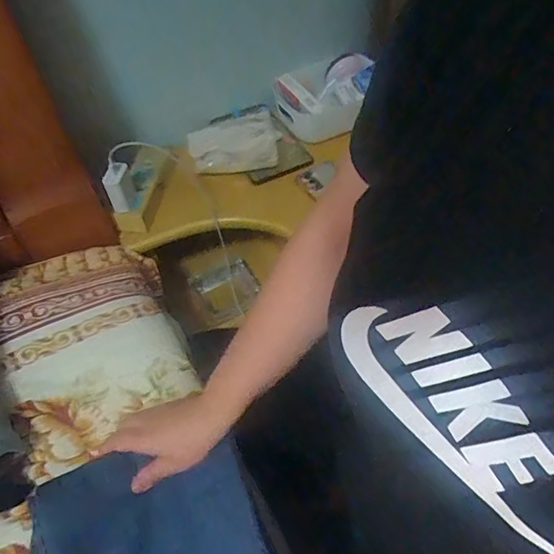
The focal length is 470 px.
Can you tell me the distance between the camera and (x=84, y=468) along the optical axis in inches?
18.86

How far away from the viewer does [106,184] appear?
0.688m

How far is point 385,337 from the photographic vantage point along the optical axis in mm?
247

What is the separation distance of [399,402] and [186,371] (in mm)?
373

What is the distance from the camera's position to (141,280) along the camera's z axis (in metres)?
0.662

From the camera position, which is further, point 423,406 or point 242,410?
point 242,410

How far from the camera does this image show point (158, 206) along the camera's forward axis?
79.8cm

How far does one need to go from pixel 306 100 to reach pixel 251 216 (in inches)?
9.76

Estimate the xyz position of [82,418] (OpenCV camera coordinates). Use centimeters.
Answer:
(-21.6, 15.7, 52.2)

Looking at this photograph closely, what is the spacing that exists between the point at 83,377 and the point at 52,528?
15.6 cm

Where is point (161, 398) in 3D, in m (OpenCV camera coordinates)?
(-0.132, 0.140, 0.540)

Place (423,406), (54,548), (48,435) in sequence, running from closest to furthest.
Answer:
(423,406) < (54,548) < (48,435)

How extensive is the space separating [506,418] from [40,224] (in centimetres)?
64.2

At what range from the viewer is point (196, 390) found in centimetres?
55.3

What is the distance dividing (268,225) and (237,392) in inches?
16.46

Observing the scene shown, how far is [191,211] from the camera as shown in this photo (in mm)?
827

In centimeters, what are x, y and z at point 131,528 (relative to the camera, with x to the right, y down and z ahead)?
(-13.8, 23.8, 44.9)

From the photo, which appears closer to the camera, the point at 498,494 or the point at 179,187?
the point at 498,494

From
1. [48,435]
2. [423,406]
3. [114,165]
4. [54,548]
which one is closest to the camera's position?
[423,406]

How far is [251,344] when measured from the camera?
0.427 meters

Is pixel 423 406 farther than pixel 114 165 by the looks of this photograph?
No

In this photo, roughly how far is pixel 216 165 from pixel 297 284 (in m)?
0.448

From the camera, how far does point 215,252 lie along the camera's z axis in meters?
0.894
